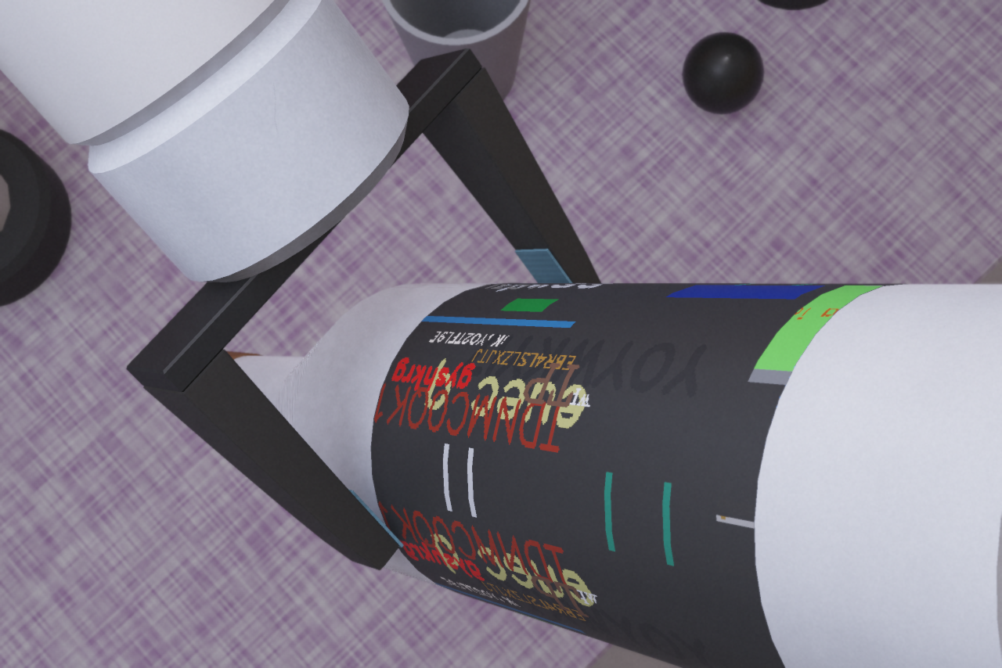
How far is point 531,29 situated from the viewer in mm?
641

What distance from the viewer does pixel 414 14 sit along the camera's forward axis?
23.46 inches

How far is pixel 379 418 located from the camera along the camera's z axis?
276 millimetres

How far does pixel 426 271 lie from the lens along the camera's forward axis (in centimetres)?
61.5

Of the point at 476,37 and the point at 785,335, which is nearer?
the point at 785,335

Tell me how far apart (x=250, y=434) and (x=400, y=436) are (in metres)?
0.035

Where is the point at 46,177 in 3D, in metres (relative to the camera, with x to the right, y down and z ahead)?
(-0.219, -0.076, 0.598)

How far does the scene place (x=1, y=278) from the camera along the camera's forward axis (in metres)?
0.587

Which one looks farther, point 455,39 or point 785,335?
point 455,39

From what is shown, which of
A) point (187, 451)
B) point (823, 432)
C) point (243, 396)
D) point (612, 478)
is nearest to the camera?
point (823, 432)

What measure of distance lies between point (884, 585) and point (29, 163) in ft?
1.706

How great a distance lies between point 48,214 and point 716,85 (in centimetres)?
32.6

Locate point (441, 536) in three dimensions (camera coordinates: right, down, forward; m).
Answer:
(-0.013, 0.043, 0.263)

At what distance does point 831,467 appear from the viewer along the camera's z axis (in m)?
0.182

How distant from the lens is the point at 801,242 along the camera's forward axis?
613 mm

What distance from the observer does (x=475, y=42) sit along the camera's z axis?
530 millimetres

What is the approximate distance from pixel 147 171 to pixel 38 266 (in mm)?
402
